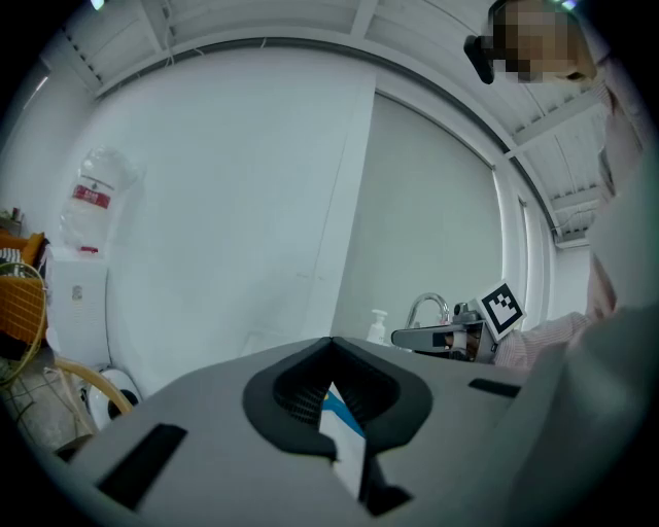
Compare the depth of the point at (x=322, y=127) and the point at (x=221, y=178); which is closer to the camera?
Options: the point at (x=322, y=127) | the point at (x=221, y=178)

the point at (x=221, y=178)

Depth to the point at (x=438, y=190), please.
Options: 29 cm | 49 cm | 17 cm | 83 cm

83 cm

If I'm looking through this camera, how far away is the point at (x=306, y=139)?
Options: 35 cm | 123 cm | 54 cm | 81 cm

54 cm

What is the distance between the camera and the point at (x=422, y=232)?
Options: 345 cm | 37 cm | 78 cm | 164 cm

78 cm

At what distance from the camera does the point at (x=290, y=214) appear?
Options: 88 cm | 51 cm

51 cm

